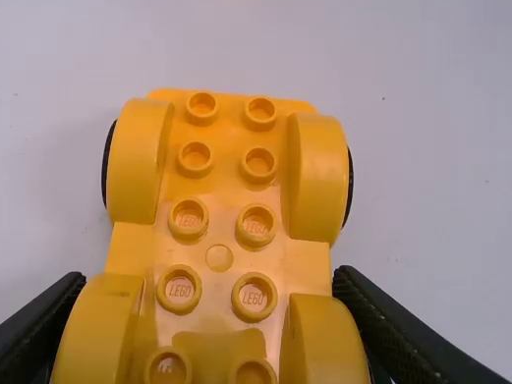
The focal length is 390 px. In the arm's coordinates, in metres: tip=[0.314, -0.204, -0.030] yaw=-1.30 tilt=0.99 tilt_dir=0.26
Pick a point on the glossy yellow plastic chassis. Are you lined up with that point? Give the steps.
Glossy yellow plastic chassis: at (218, 231)
Spot straight below the gripper: (208, 291)
Gap right in the picture ≈ 0.001 m
Gap up in the picture ≈ 0.009 m
Picture right, in the arm's axes = (cos(yaw), sin(yaw)) = (cos(-1.30), sin(-1.30)) = (0.267, -0.964)
Picture up, in the arm's axes = (-sin(yaw), cos(yaw)) = (0.964, 0.267)
Move = gap right · picture right + gap up · picture up = 0.001 · (0.267, -0.964) + 0.009 · (0.964, 0.267) = (0.009, 0.001) m
Target = tip + move = (0.314, -0.204) + (0.009, 0.001) = (0.323, -0.203) m
Length of the move = √(0.009² + 0.001²) = 0.009 m
Lined up (within 0.02 m)? 0.009 < 0.02, so yes
